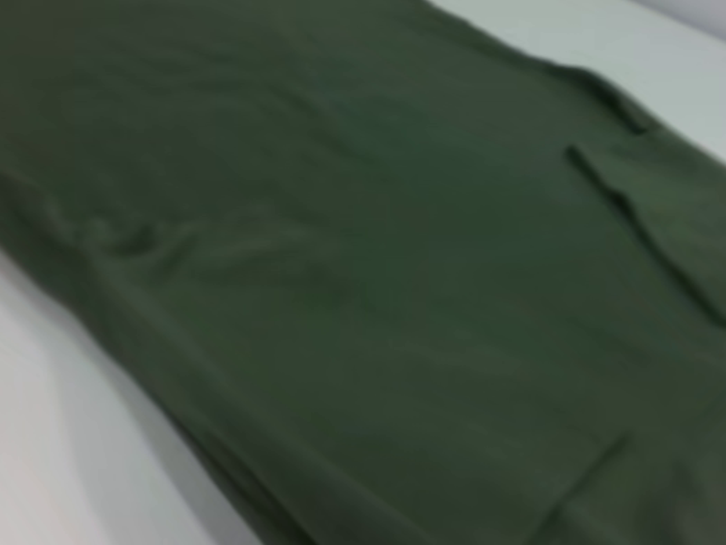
[request] The shirt at (356,256) and pixel (636,389): distance?
(A) 18 cm
(B) 26 cm
(C) 13 cm
[reply] C
[request] Pixel (108,526) and pixel (144,335): distance?
(A) 17 cm
(B) 8 cm
[reply] B
[request] Pixel (660,169) and pixel (184,96): distance?
(A) 30 cm
(B) 47 cm
[reply] A
[request] Pixel (333,356) and pixel (65,307): distance?
(A) 10 cm
(B) 21 cm
[reply] A
